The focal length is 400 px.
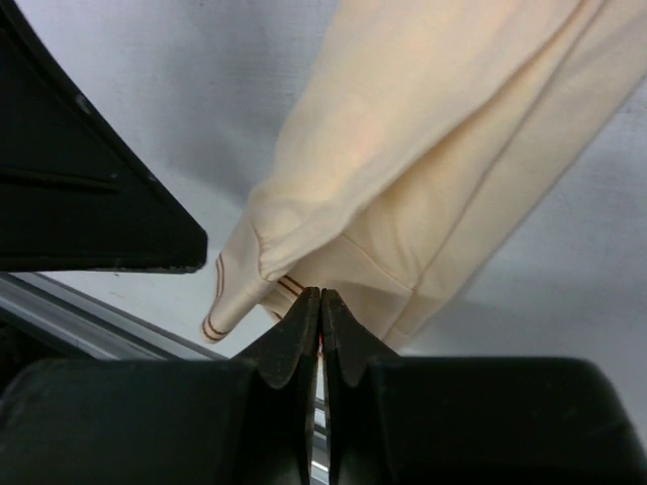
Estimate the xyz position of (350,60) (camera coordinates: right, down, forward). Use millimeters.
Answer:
(11, -67, 147)

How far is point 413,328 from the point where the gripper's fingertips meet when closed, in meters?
0.05

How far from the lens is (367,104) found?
14.0 cm

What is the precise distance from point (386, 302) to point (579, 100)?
0.327ft

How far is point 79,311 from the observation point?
29.5 centimetres

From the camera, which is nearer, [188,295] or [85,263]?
[85,263]

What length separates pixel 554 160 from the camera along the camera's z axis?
0.437 feet

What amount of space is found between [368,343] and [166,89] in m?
0.18

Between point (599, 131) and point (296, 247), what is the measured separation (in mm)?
105

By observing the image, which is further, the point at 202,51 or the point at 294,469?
the point at 202,51

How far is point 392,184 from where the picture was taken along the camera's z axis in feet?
0.50

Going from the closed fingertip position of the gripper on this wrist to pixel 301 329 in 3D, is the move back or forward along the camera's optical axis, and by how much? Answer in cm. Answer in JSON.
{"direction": "back", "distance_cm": 4.8}

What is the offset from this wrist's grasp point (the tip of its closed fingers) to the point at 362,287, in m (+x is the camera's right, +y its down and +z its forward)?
(0.020, 0.001, 0.020)

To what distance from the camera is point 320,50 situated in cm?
16.2

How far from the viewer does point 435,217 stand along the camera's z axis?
152 millimetres

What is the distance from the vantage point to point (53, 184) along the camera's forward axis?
10.6 centimetres

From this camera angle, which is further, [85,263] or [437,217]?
[437,217]

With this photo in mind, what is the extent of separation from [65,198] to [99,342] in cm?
22.1

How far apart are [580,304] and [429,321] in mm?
55

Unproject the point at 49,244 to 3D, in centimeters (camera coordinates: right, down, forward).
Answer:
(-7.3, 0.1, 10.5)

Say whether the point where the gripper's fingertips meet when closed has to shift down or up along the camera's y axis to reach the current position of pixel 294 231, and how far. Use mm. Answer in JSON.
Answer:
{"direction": "up", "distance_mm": 22}

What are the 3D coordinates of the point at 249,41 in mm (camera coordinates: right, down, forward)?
(-33, -90, 178)

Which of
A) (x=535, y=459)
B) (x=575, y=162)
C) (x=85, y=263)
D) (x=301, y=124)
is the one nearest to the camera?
(x=535, y=459)

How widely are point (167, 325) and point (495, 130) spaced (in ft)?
0.70

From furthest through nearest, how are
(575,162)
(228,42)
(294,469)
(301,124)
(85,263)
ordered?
(228,42) > (301,124) > (575,162) > (85,263) > (294,469)

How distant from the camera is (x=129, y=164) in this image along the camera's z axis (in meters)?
0.12

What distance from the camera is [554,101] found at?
129 mm
